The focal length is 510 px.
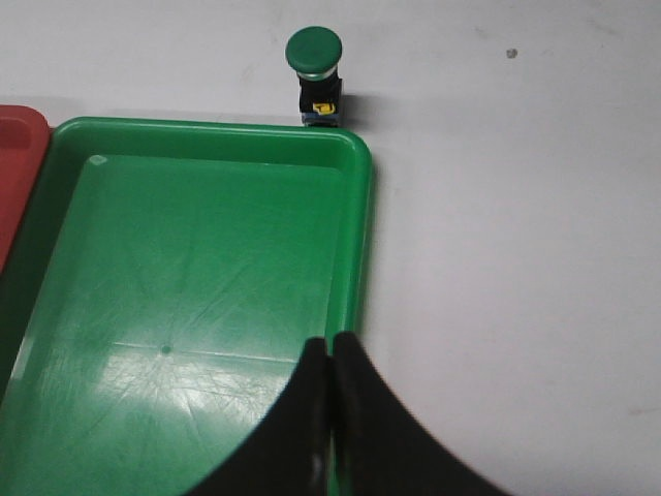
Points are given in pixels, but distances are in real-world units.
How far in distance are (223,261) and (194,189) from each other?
0.07m

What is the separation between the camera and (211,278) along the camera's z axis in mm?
366

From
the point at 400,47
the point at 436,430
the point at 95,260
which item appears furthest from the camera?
the point at 400,47

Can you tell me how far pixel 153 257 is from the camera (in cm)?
37.7

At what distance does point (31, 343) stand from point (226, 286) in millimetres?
140

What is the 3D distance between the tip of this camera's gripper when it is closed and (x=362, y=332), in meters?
0.23

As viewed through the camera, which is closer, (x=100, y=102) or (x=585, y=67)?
(x=585, y=67)

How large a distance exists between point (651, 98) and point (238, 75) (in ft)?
1.08

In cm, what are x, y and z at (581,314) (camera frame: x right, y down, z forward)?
(16.6, 5.1, 33.4)

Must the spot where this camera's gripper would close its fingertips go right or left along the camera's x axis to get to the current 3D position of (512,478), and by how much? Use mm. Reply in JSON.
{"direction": "right", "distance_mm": 106}

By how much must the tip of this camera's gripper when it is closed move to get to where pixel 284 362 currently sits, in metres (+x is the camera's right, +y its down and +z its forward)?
(-0.031, 0.052, 0.221)

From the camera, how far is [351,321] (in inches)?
12.40

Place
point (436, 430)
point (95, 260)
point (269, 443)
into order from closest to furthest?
point (269, 443) → point (436, 430) → point (95, 260)

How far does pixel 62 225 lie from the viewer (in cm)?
39.2

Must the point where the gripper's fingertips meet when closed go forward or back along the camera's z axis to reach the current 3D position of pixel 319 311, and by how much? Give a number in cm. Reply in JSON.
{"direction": "forward", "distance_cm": 23.1}

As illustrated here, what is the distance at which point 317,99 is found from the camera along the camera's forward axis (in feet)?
1.21

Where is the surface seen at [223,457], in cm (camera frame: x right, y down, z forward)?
(-6.4, 13.7, 31.8)

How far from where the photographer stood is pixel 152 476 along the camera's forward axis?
0.32m

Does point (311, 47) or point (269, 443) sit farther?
point (311, 47)

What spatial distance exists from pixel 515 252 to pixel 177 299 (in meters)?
0.24

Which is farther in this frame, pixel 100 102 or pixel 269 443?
pixel 100 102

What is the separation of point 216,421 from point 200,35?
0.33m

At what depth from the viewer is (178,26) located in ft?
1.52

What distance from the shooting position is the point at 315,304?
0.35 m

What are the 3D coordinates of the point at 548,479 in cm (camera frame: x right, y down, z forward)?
(12.9, 14.2, 29.9)

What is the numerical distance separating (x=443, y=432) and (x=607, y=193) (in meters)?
0.20

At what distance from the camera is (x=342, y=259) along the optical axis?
0.34 metres
